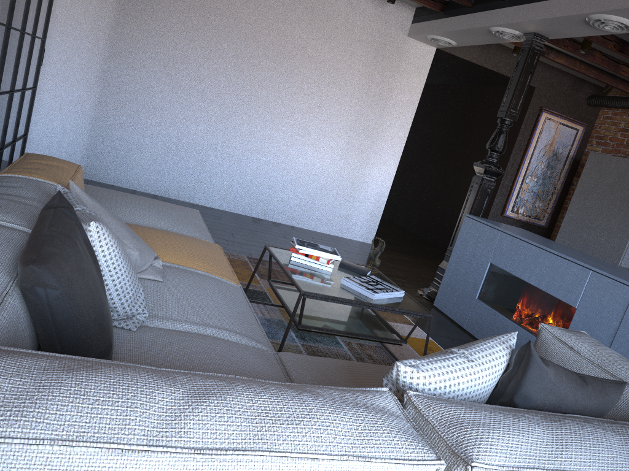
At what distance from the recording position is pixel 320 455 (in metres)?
0.91

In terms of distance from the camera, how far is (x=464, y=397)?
4.47ft

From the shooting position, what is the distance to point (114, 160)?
218 inches

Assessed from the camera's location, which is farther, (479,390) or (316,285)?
(316,285)

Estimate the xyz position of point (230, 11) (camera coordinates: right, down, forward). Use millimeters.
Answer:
(-852, -2293, 5492)

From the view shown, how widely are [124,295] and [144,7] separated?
445cm

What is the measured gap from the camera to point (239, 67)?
5.67m

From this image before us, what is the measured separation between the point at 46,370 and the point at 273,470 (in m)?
0.40

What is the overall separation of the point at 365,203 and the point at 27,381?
586 centimetres

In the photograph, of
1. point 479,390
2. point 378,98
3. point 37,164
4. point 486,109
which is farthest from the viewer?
point 486,109

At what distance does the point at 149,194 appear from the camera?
5713 millimetres

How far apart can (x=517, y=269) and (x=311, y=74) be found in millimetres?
3245

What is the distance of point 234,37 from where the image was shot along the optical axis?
18.3ft

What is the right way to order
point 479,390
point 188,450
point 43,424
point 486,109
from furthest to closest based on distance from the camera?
point 486,109
point 479,390
point 188,450
point 43,424

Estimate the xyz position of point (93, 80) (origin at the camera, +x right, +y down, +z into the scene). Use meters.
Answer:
(-2.15, -1.54, 5.28)

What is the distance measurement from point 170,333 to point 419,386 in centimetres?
83

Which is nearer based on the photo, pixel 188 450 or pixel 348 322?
pixel 188 450

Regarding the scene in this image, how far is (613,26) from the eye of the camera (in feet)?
12.4

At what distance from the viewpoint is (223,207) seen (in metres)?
6.04

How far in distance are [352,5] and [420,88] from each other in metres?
1.23

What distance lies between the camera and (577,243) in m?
6.25

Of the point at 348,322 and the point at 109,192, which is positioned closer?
the point at 348,322

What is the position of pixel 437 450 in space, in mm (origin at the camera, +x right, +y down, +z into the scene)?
(245, 423, 1087)
